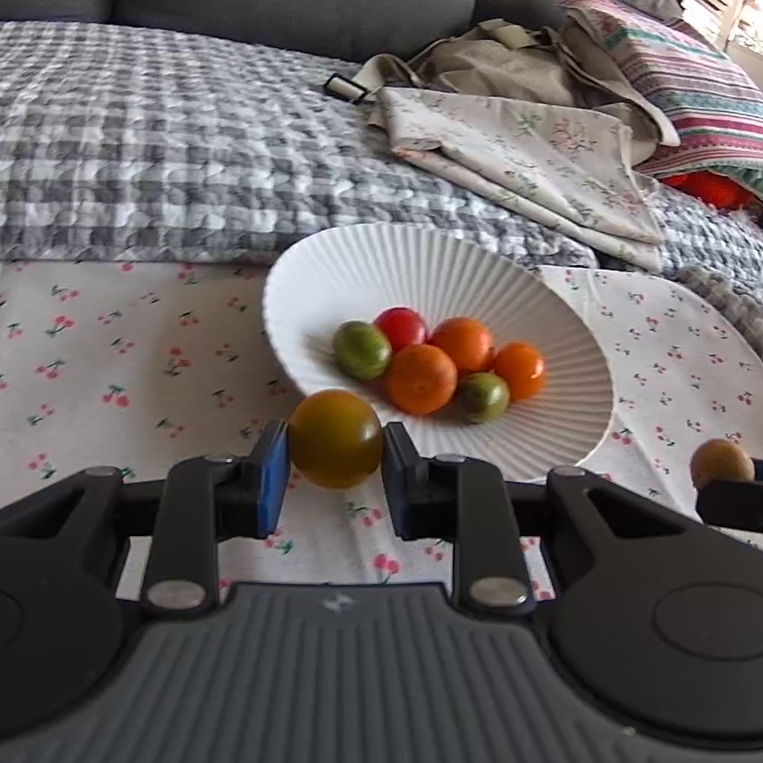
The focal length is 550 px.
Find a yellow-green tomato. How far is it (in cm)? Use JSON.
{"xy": [337, 439], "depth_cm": 14.2}
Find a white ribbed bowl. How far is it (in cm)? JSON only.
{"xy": [341, 273], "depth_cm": 34.9}
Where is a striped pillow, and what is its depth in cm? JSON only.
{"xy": [729, 131], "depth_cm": 57.5}
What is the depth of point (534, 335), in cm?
34.9
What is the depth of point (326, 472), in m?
0.142
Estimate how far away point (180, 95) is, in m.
0.445
